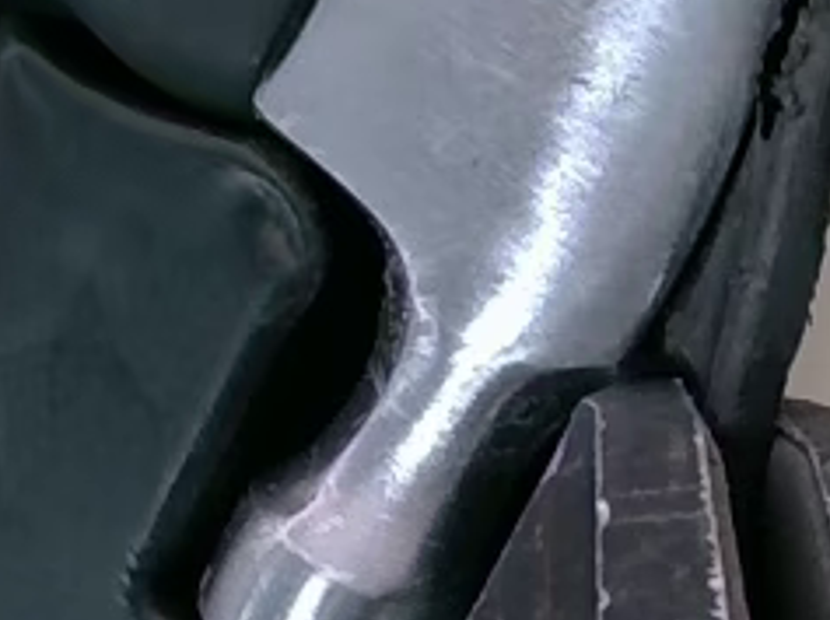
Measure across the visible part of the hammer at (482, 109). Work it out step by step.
True size ≈ 3.2 cm
Endpoints: (310, 18), (703, 227)
Size in the image = √((703 - 310)² + (227 - 18)²) = 445 px
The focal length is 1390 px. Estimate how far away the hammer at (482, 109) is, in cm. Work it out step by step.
Depth = focal length · true size / size in the image = 1390 · 3.2 / 445 = 10.0 cm
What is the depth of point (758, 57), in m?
0.101
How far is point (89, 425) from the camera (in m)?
0.111
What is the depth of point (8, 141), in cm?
11.2
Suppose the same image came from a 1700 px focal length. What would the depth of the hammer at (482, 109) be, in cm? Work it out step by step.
Depth = focal length · true size / size in the image = 1700 · 3.2 / 445 = 12.2 cm
